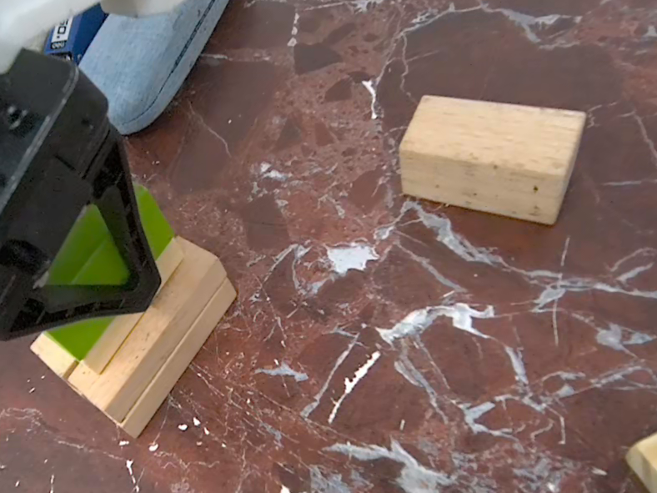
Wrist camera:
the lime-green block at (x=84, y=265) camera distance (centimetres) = 18.0
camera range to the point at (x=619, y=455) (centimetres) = 20.1
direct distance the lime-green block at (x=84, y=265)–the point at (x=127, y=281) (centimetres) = 2.1
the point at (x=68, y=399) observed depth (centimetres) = 24.0
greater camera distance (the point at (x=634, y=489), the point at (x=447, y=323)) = point at (x=447, y=323)
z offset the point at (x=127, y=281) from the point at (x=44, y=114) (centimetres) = 7.6
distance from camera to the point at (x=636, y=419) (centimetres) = 20.7
